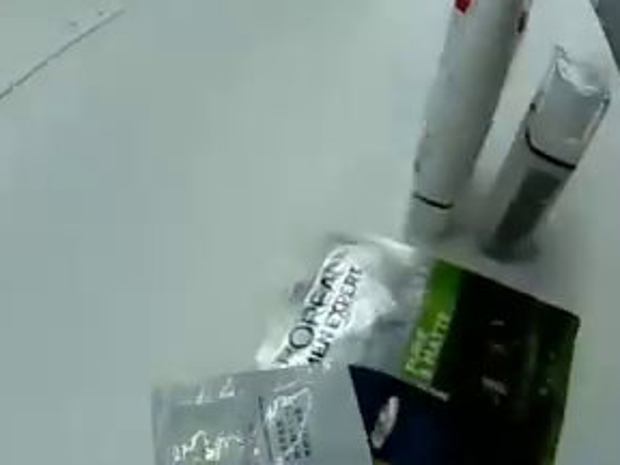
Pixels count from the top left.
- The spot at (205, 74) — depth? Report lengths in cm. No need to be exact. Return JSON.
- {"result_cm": 36}
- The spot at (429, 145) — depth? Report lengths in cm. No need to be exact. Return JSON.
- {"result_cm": 21}
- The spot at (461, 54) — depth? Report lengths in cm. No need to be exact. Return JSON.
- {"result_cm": 17}
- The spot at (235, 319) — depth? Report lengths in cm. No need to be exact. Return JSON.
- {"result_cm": 22}
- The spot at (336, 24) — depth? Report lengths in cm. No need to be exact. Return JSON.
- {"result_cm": 44}
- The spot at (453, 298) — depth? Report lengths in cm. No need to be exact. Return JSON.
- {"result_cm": 23}
